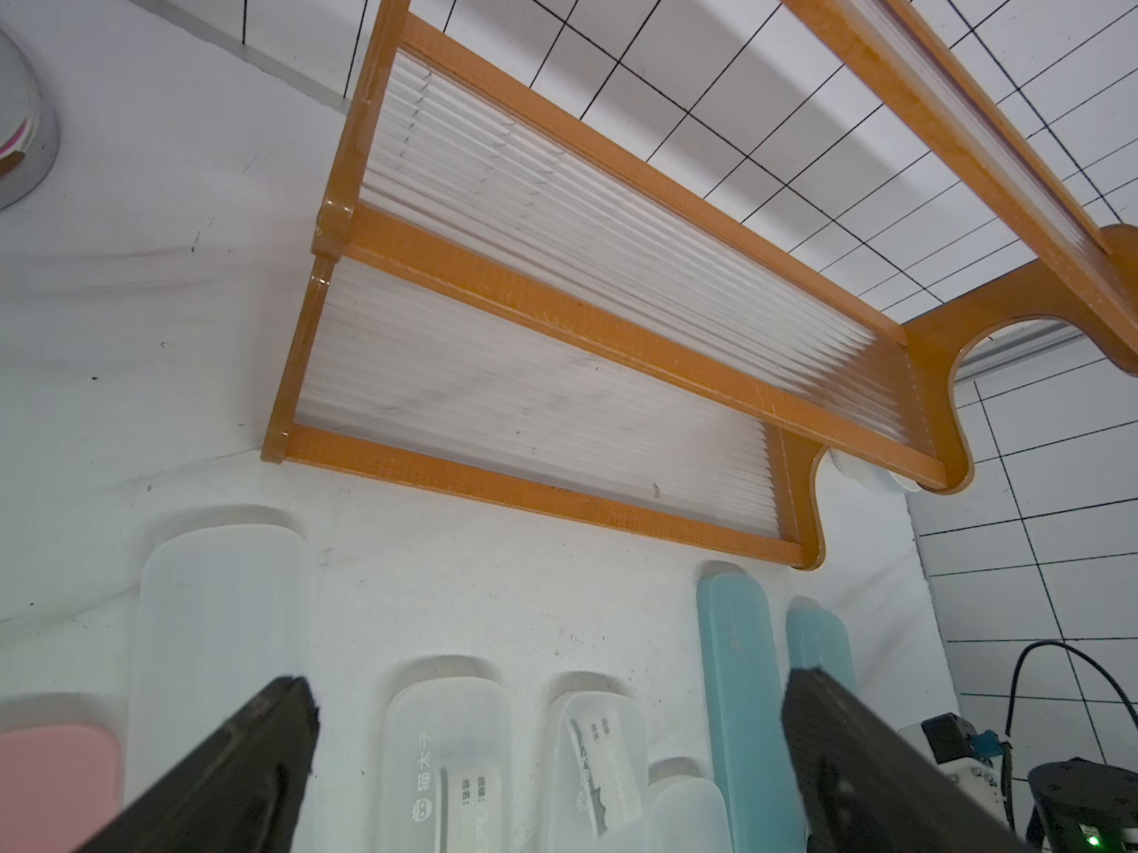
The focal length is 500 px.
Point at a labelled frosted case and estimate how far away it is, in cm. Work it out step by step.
Location: (448, 718)
Endpoints: (382, 765), (510, 765)
Apparent size = 510 − 382 = 128 px
Physical size ≈ 7.8 cm
Distance = focal length × physical size ÷ apparent size = 500 × 7.8 ÷ 128 = 30.5 cm
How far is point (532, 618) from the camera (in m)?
0.348
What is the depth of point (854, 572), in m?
0.578
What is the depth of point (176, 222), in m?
0.312
